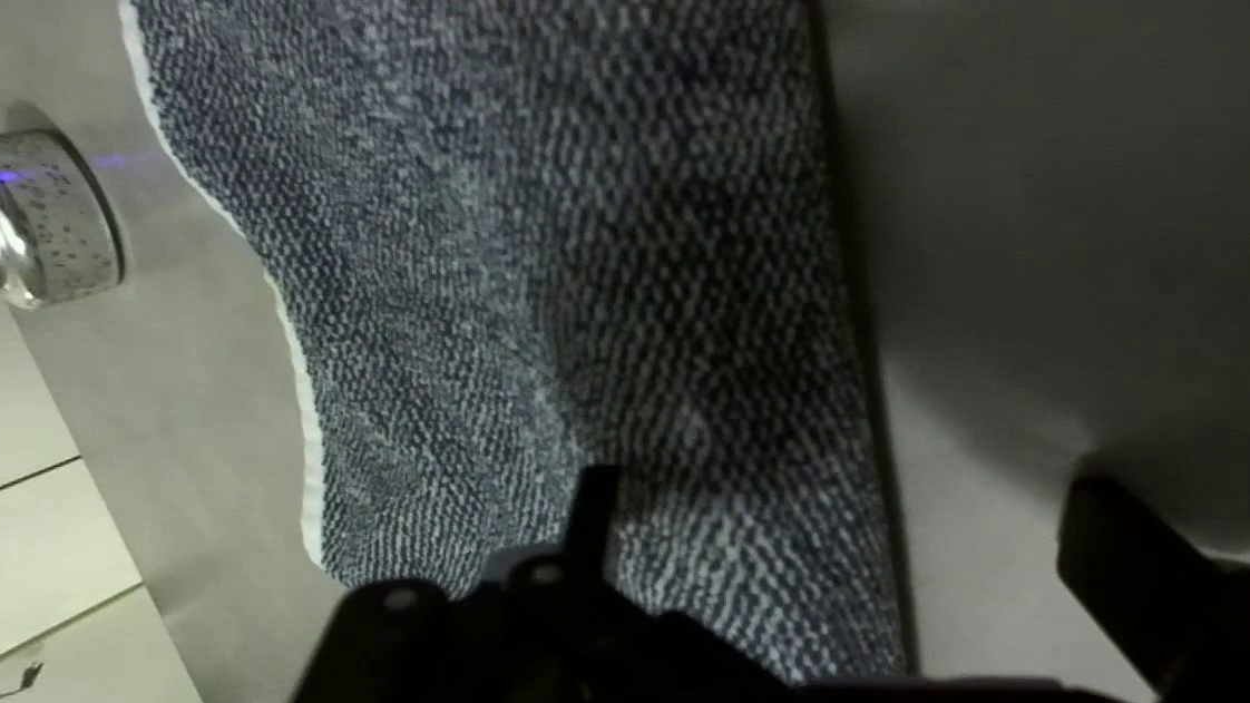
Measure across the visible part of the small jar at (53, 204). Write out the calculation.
True size ≈ 8.3 cm
Opposite edges: (53, 128), (53, 304)
Apparent size = 304 - 128 = 176 px
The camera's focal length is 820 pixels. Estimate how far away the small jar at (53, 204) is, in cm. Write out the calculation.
Depth = focal length * true size / apparent size = 820 * 8.3 / 176 = 38.7 cm
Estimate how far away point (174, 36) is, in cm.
23.9
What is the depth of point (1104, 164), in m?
0.138
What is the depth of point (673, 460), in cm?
17.5
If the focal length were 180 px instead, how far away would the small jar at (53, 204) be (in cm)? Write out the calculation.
Depth = focal length * true size / apparent size = 180 * 8.3 / 176 = 8.5 cm
